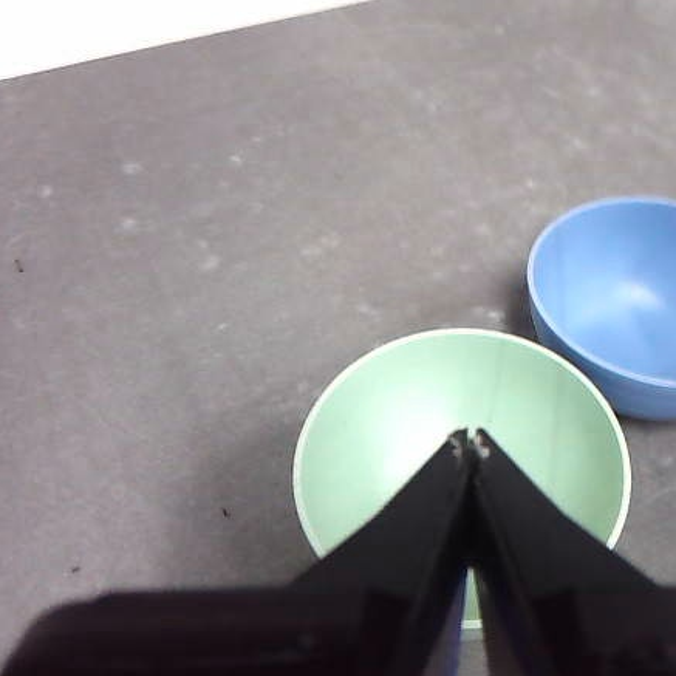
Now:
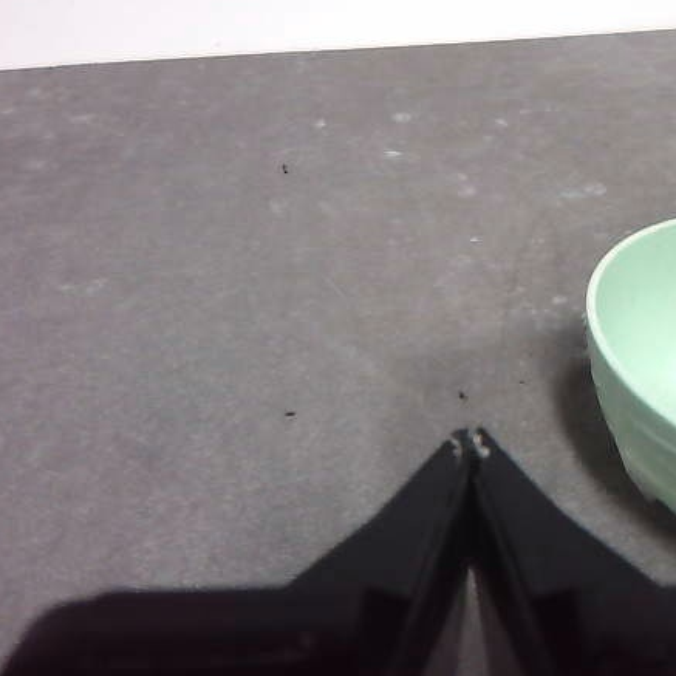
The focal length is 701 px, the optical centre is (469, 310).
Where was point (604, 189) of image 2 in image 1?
[339, 239]
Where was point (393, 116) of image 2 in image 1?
[123, 167]
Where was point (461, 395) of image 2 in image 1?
[226, 510]
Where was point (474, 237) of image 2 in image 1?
[222, 323]
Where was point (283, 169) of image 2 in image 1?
[18, 266]
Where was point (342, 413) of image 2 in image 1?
[124, 557]
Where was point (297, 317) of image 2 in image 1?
[65, 460]
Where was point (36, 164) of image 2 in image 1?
out of view
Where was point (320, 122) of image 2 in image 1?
[47, 190]
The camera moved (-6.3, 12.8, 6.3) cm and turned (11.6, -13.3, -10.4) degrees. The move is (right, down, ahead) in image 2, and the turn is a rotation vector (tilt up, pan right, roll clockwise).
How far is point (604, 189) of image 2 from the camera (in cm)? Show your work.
Same point in image 1: (339, 239)
Lens distortion: small
Corrected for the turn = (339, 239) rotated by (-11.6, 13.3, 10.4) degrees = (505, 374)
Shift in y = 374 - 189 = 185 px
Pixels from centre = 374 - 310 = 64 px
Depth = (focal length × move down - pixels from centre × move ahead) / shift = (701 × 12.8 - 64 × 6.3) / 185 = (8972.8 - 403.2) / 185 = 8569.6 / 185 = 46.3 cm
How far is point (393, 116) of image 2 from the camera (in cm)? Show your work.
Same point in image 1: (123, 167)
Lens distortion: small
Corrected for the turn = (123, 167) rotated by (-11.6, 13.3, 10.4) degrees = (329, 276)
Shift in y = 276 - 116 = 160 px
Pixels from centre = 276 - 310 = -34 px
Depth = (focal length × move down - pixels from centre × move ahead) / shift = (701 × 12.8 - (-34) × 6.3) / 160 = (8972.8 - (-214.2)) / 160 = 9187 / 160 = 57.4 cm
